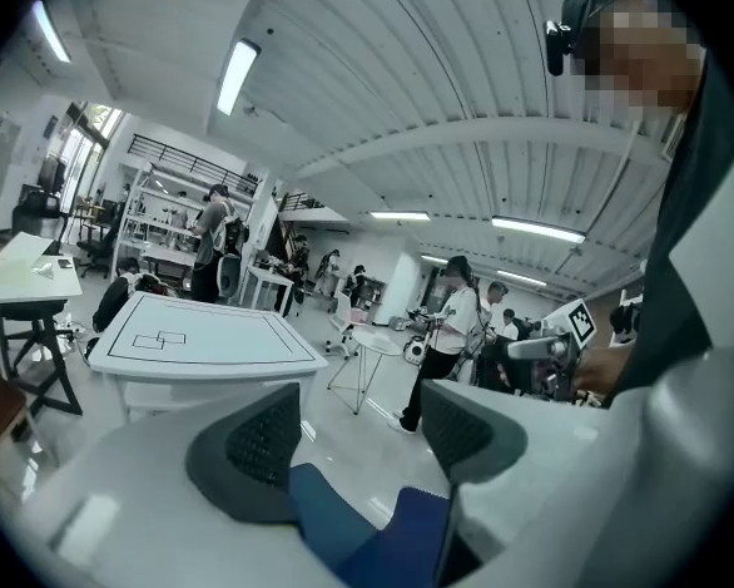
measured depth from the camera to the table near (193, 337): 0.51 m
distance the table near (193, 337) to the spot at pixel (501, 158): 2.78 m
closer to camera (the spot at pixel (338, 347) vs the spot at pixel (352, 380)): the spot at pixel (352, 380)
